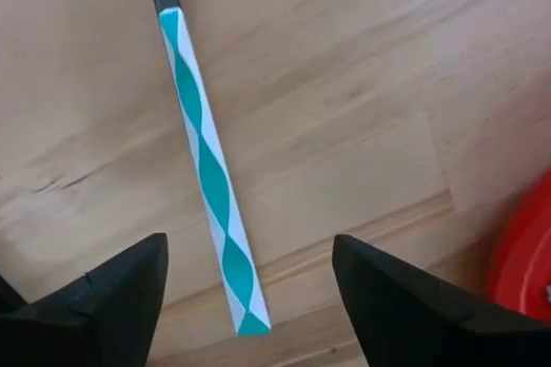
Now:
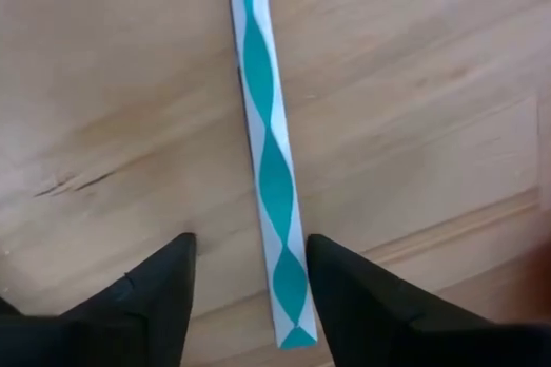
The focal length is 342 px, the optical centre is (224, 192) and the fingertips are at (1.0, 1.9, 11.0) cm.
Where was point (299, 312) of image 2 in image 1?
[249, 298]
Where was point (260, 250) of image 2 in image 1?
[211, 243]
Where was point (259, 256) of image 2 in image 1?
[212, 248]
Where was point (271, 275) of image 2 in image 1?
[221, 264]
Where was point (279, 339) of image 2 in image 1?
[236, 324]
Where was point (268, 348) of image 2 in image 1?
[235, 338]
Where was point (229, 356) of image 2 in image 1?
[201, 345]
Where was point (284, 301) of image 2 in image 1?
[236, 288]
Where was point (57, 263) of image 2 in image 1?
[50, 249]
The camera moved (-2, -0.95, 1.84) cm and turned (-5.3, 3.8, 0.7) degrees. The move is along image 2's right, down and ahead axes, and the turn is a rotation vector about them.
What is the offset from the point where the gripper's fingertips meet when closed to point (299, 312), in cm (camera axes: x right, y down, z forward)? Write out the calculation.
Same point in image 1: (249, 298)
Lens distortion: small
With the camera's turn undone = (249, 298) rotated by (5.3, -3.8, -0.7) degrees = (227, 264)
Shift in x = 227 − 299 = -72 px
Pixels from centre = 227 − 224 = 3 px
Depth = (focal length × move right − pixels from centre × move ahead) / shift = (342 × (-2) − 3 × 1.84) / (-72) = (-684 − 5.52) / (-72) = -689.52 / (-72) = 9.6 cm
Right of the camera = (x − centre x) × depth / focal length = (299 − 224) × 9.6 / 342 = 2.1 cm
Down from the camera = (y − centre y) × depth / focal length = (312 − 192) × 9.6 / 342 = 3.4 cm
From the fingertips = (right, down, depth) − fingertips = (2.1, 3.4, 9.6) − (1.0, 1.9, 11.0) = (1.1, 1.5, -1.4) cm
Would closing now pinch that exact spot? yes
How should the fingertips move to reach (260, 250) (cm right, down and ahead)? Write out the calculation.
Same point in image 1: (211, 243)
Lens distortion: small
With the camera's turn undone = (211, 243) rotated by (5.3, -3.8, -0.7) degrees = (189, 211)
Shift in x = 189 − 260 = -71 px
Pixels from centre = 189 − 224 = -35 px
Depth = (focal length × move right − pixels from centre × move ahead) / shift = (342 × (-2) − (-35) × 1.84) / (-71) = (-684 − (-64.4)) / (-71) = -619.6 / (-71) = 8.7 cm
Right of the camera = (x − centre x) × depth / focal length = (260 − 224) × 8.7 / 342 = 0.9 cm
Down from the camera = (y − centre y) × depth / focal length = (250 − 192) × 8.7 / 342 = 1.5 cm
From the fingertips = (right, down, depth) − fingertips = (0.9, 1.5, 8.7) − (1.0, 1.9, 11.0) = (-0.1, -0.4, -2.3) cm
Would closing now pinch that exact spot? maybe
